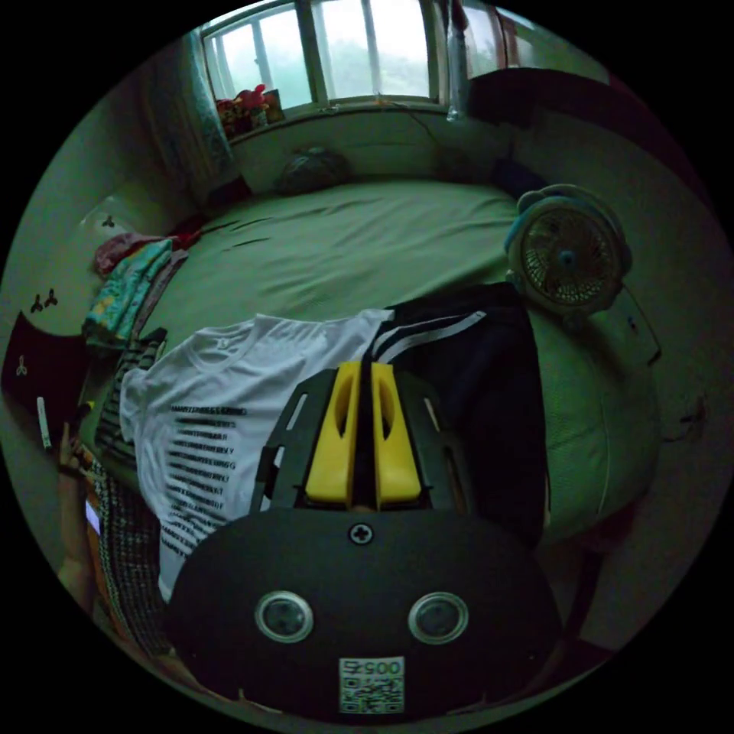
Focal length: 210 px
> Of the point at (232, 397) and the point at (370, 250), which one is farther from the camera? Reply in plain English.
The point at (370, 250) is more distant.
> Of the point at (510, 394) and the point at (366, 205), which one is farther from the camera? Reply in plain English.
The point at (366, 205) is more distant.
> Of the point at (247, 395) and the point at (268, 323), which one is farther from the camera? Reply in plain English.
The point at (268, 323) is more distant.
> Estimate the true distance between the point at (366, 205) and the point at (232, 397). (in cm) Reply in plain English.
Around 79.1 centimeters, point to point.
